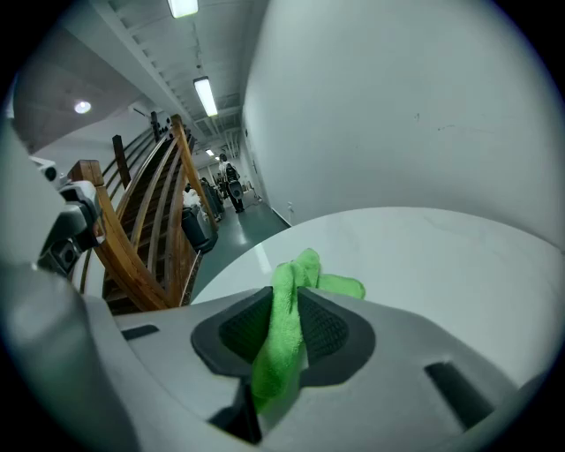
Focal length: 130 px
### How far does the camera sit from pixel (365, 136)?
39.1 cm

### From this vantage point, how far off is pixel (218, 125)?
287.1 cm

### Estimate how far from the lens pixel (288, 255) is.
23.0 cm

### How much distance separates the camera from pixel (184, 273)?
114.6 cm

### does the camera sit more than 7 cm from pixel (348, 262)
yes

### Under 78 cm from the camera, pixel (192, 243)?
no

